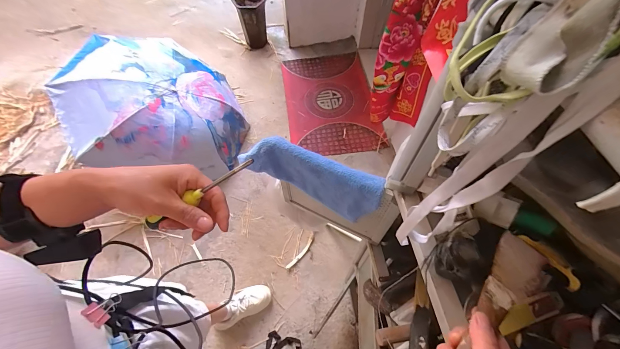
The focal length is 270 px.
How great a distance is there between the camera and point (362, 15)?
1.826m

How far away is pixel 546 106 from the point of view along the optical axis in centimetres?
15.2

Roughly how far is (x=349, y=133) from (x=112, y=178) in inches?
58.21

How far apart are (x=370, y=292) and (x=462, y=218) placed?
1.033 feet

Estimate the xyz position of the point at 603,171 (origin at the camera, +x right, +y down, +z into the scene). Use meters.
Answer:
(0.343, -0.003, 0.313)

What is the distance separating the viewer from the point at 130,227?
1.372m

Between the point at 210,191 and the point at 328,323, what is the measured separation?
111.5cm

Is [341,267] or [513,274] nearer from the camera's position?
[513,274]

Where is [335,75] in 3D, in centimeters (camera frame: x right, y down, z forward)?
(18.7, -71.3, 193.4)

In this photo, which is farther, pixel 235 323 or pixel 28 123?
pixel 28 123

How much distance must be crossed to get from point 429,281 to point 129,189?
0.372 meters

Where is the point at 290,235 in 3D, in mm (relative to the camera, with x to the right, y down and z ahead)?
(-100, 309, 1352)

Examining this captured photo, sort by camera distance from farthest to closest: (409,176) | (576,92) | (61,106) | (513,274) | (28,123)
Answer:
(28,123) → (61,106) → (409,176) → (513,274) → (576,92)

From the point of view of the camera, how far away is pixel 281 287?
1.245 m

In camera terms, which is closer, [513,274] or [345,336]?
[513,274]

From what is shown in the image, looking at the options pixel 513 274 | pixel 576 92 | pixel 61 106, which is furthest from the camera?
pixel 61 106

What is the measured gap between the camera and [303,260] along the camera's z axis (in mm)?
1291

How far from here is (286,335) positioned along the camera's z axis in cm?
115.3

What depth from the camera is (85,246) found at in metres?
0.311

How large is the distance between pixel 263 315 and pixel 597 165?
1.226 meters

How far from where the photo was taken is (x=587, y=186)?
324 millimetres

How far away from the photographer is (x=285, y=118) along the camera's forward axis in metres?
1.721

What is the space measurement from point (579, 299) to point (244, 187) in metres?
1.367
